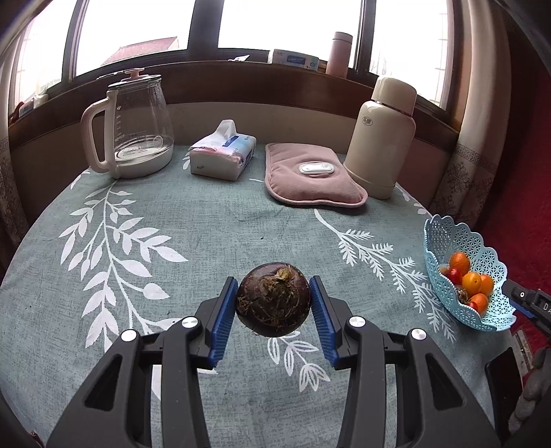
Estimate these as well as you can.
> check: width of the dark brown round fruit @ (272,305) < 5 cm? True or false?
true
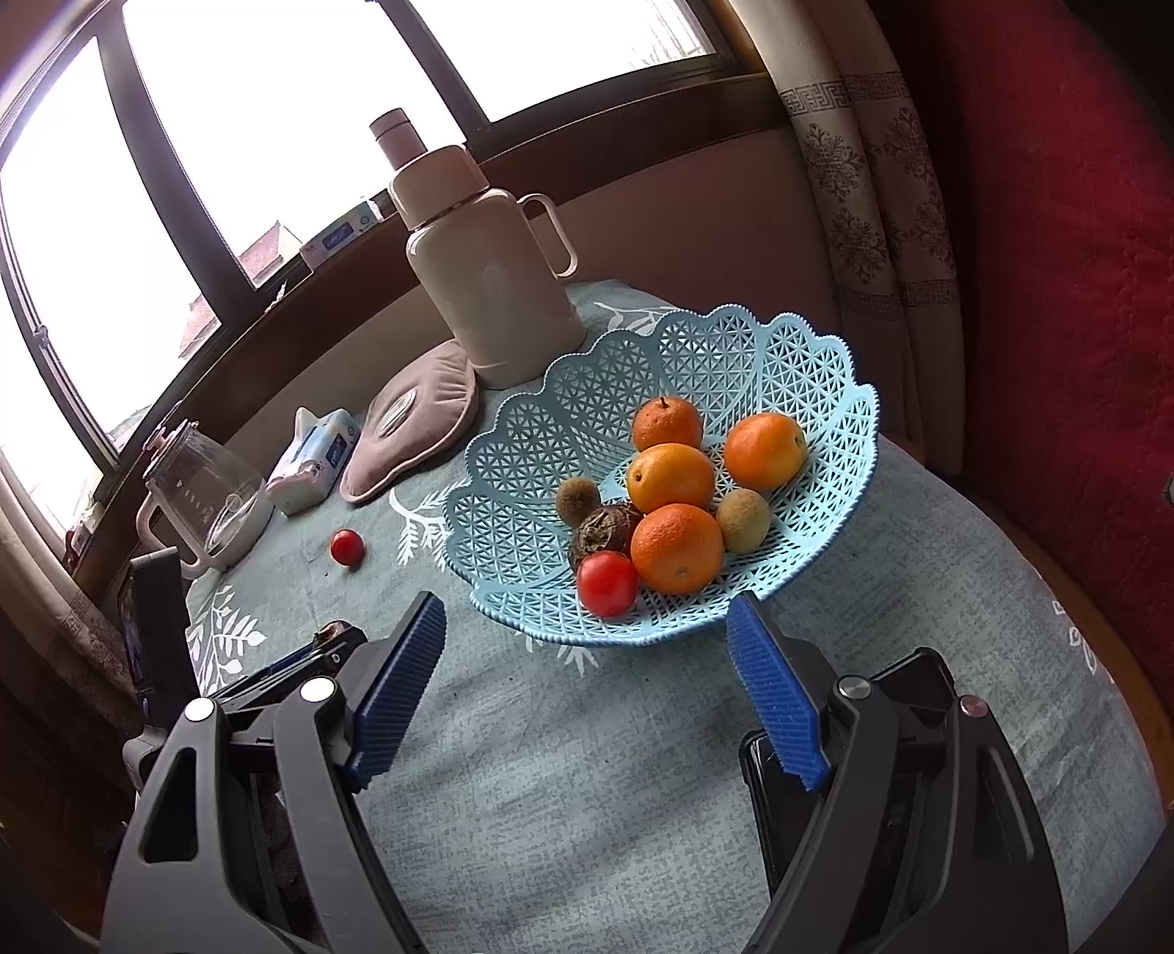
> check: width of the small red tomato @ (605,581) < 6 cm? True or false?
true
